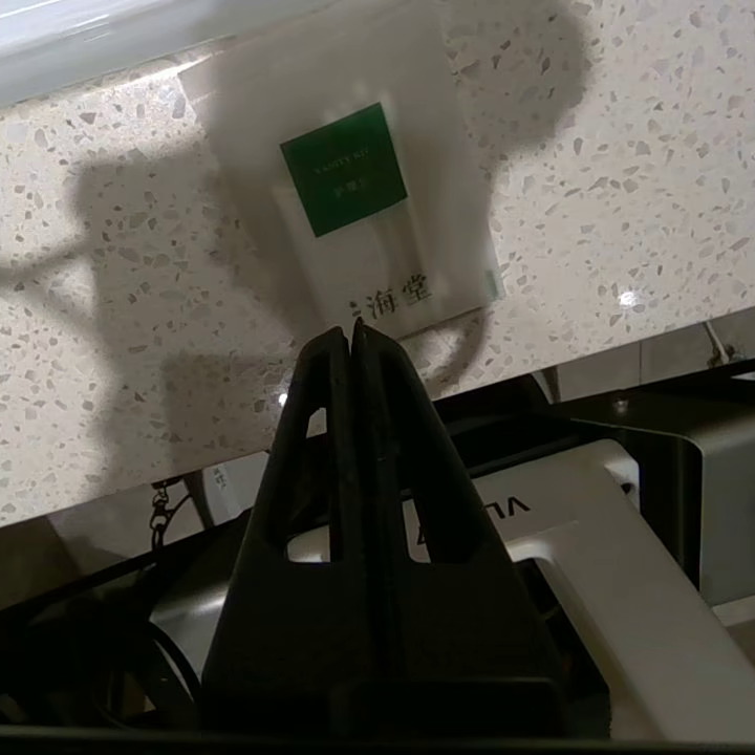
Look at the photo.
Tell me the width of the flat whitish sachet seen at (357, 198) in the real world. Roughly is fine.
Around 3 centimeters across.
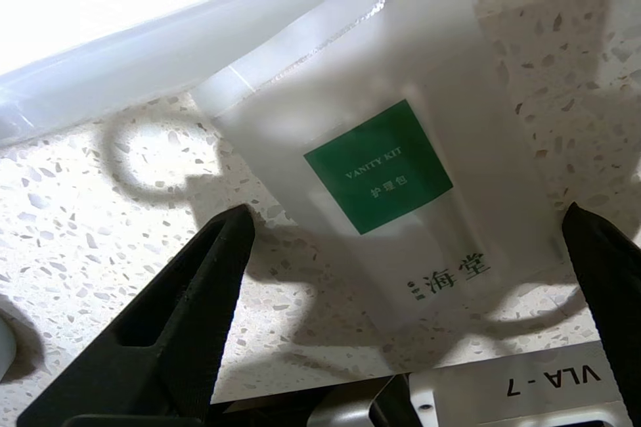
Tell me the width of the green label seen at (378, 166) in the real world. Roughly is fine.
Around 3 centimeters across.
